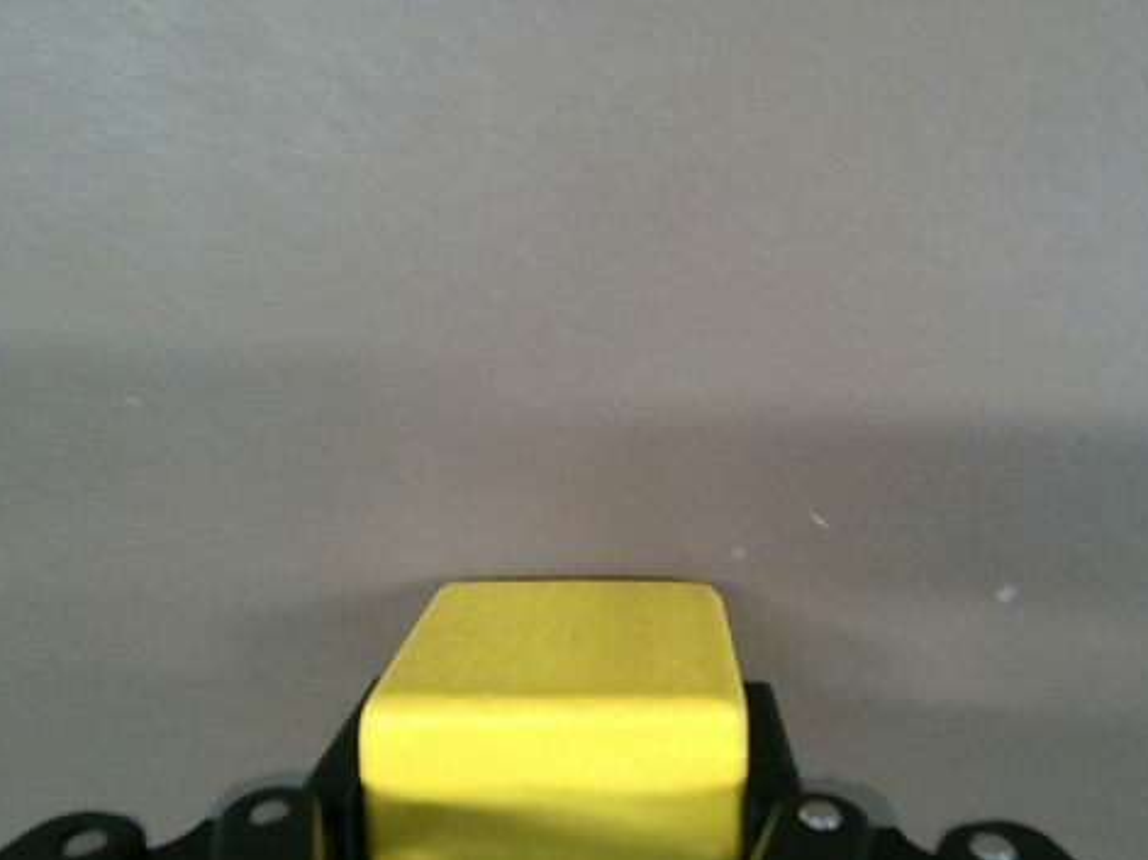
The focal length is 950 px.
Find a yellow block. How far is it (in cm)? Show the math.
Pixel: (554, 741)
Endpoints: (364, 775), (744, 775)
Size in pixels = 744 - 364 = 380 px
True size: about 4.9 cm
Distance from the camera = focal length * true size / size in pixels = 950 * 4.9 / 380 = 12.2 cm
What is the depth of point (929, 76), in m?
0.159
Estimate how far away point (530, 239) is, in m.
0.163
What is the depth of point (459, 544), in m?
0.170
